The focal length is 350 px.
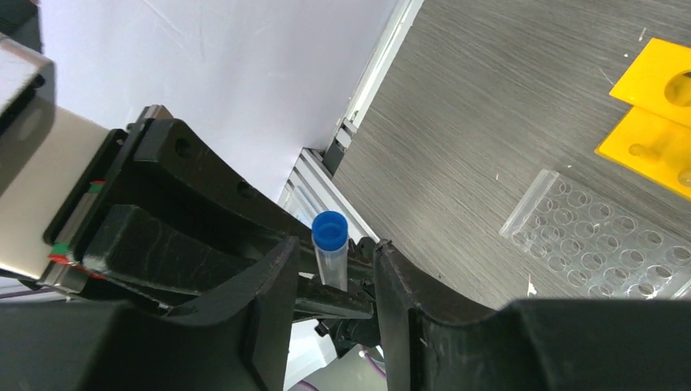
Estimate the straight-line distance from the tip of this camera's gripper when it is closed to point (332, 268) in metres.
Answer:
0.013

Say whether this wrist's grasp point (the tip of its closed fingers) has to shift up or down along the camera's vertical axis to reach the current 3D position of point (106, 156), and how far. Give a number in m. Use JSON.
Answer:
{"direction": "up", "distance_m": 0.034}

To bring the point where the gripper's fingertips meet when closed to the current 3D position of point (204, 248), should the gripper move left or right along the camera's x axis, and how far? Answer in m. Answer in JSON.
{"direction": "left", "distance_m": 0.049}

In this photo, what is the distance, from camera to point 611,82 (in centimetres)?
30.8

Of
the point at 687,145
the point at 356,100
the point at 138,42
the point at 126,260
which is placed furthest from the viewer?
the point at 356,100

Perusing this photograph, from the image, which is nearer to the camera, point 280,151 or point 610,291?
point 610,291

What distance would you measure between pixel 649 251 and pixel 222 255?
335 mm

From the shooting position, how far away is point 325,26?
0.501m

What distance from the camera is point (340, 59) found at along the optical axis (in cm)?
54.8

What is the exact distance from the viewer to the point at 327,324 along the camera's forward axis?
359 mm

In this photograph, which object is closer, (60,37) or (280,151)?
(60,37)

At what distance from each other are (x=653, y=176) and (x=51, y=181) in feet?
1.247

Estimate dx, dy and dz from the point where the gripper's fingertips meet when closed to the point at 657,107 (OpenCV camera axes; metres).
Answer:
(0.202, -0.076, 0.070)

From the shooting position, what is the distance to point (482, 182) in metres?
0.396

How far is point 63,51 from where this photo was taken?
1.195ft

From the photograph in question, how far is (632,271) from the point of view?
29.3 cm

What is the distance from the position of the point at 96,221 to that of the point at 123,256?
15 mm

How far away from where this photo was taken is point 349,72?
57.3cm

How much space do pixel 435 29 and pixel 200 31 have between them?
0.948 feet

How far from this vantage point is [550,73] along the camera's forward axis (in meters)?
0.344

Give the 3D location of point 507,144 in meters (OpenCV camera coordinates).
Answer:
(0.178, -0.059, 0.375)

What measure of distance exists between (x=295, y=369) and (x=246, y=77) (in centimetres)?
38.1

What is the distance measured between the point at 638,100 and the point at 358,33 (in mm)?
395

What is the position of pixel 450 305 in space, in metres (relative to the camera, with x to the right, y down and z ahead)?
(0.023, 0.022, 0.074)

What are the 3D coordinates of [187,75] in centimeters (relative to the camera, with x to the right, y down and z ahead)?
(-19.7, -16.0, 44.9)

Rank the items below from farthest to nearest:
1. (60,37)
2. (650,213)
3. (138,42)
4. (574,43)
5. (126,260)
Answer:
(138,42), (60,37), (574,43), (650,213), (126,260)

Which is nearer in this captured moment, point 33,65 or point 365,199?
point 33,65
